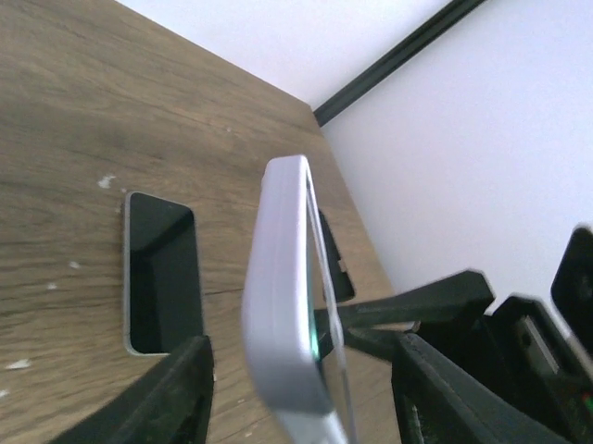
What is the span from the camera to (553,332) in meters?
0.16

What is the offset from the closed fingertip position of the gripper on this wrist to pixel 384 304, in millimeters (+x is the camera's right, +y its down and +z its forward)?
(38, 2, 71)

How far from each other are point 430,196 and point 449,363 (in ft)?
2.21

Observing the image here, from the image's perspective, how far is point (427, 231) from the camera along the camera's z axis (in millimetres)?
700

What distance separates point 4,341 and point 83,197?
125 millimetres

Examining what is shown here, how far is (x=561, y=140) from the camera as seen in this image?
1.927 feet

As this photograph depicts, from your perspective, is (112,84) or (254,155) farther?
(254,155)

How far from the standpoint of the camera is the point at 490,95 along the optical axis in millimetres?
654

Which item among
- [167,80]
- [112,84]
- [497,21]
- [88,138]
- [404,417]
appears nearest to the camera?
[404,417]

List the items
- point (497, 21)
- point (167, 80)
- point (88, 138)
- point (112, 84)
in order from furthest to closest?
point (497, 21) → point (167, 80) → point (112, 84) → point (88, 138)

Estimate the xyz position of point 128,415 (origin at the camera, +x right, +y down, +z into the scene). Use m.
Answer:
(-0.027, 0.030, 0.056)

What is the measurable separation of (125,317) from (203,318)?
71 mm

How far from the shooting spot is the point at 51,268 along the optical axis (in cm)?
25.6

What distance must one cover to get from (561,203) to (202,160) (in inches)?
22.11

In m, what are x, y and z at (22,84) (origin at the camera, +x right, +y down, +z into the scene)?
(-0.238, -0.121, 0.308)

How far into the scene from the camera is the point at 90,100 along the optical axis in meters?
0.35

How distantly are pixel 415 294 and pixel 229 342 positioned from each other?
0.742ft

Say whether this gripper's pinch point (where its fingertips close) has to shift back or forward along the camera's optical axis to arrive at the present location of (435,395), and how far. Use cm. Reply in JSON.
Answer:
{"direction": "back", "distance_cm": 3.3}

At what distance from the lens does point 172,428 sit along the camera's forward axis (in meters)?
0.07

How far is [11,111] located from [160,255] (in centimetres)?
16.4

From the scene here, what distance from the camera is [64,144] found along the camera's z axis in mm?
311

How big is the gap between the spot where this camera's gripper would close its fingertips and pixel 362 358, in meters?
0.44

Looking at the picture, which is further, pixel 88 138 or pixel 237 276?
pixel 237 276

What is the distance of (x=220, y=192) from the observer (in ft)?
1.43

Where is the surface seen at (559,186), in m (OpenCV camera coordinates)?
(0.422, -0.063, 0.585)

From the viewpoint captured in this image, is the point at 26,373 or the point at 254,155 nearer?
the point at 26,373

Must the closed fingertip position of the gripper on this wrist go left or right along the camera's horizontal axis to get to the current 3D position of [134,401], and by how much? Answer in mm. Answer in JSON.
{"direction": "left", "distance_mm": 28}
